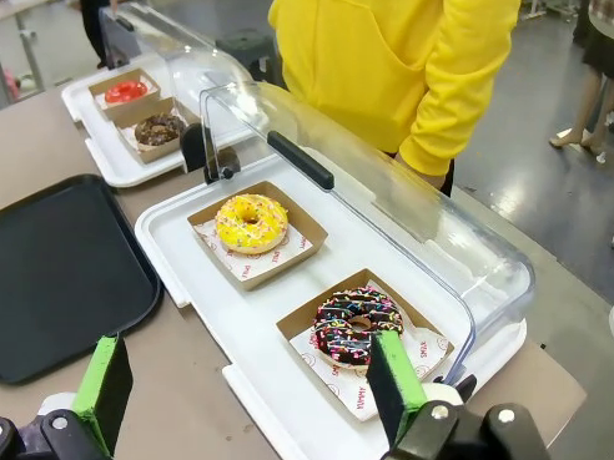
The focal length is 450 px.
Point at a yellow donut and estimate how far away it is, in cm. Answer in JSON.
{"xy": [250, 222], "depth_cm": 59.5}
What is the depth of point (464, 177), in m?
2.011
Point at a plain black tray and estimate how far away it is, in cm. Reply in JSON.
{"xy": [61, 276], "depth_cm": 57.6}
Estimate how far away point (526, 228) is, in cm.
171.8
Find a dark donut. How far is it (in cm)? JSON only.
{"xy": [367, 307], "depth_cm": 46.1}
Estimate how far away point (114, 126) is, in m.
0.852
